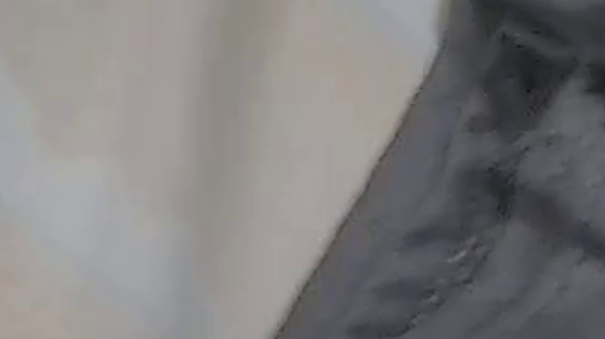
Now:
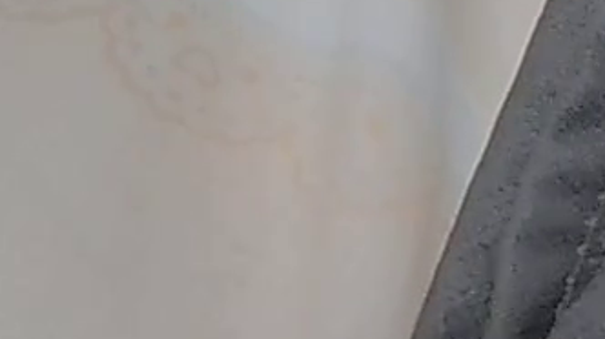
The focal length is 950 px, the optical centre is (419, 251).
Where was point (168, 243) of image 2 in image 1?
out of view
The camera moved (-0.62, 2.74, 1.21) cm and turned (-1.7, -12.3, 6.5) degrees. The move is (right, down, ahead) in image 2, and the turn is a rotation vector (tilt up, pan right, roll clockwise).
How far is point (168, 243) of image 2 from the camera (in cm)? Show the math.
Match in image 1: out of view, so can't triangulate
Depth ≈ 10.8 cm
